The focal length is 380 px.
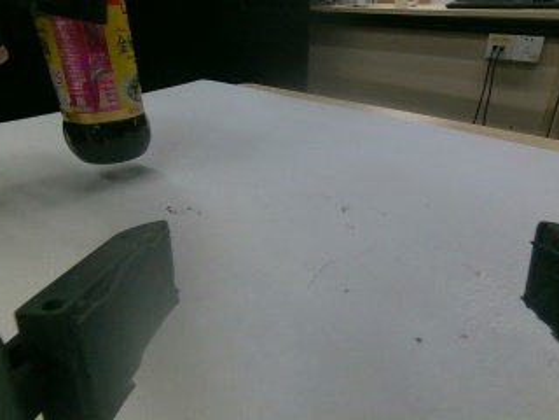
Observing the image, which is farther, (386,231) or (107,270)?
(386,231)

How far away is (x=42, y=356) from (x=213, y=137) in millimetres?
388

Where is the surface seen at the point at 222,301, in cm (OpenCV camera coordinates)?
(-3.0, 4.9, 20.7)

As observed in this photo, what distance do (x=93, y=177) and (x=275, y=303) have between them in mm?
240

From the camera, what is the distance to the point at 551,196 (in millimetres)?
278

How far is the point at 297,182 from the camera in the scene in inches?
12.70

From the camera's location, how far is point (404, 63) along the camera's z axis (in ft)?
4.867

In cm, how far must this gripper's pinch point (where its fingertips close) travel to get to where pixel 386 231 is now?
15.2

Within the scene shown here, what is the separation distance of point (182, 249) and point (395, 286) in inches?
5.34

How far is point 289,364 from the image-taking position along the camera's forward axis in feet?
0.556

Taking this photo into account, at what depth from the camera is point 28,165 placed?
0.391 m

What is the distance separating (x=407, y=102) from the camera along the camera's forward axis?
1551mm

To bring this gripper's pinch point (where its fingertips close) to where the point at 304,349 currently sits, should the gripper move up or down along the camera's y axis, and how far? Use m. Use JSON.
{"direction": "down", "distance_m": 0.058}

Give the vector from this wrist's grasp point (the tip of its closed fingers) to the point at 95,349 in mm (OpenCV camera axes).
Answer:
(-49, 16, -46)

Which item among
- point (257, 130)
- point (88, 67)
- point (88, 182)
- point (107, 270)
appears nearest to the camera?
point (107, 270)

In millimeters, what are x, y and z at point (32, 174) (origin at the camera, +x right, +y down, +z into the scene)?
(-227, -33, 371)

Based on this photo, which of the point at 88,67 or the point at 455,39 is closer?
the point at 88,67

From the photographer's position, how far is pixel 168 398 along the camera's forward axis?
0.528 ft

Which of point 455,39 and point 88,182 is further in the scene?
point 455,39

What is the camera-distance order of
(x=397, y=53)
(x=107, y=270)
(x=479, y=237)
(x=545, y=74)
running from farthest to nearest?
(x=397, y=53), (x=545, y=74), (x=479, y=237), (x=107, y=270)

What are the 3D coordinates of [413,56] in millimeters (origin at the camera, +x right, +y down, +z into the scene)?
(526, -602, 1448)

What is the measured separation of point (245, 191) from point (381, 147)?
0.155m

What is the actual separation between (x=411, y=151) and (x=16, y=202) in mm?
349

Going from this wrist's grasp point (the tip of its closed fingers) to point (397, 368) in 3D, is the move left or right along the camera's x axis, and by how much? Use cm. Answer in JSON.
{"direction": "right", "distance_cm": 3.3}

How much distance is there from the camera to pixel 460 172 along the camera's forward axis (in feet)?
1.055

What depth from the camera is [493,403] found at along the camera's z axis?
0.144m

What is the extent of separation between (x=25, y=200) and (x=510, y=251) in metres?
0.365
